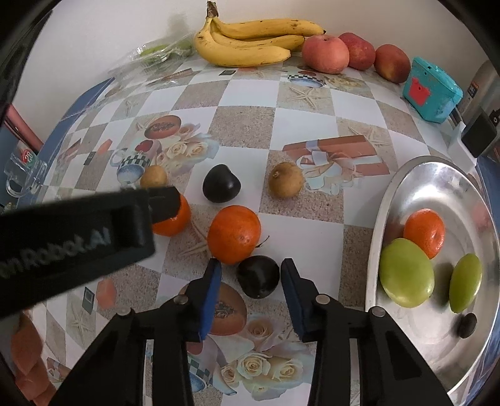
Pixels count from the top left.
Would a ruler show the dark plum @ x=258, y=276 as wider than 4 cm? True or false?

false

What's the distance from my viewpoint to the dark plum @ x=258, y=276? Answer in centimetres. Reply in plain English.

The estimated depth of the dark plum @ x=258, y=276 from the camera is 11 cm.

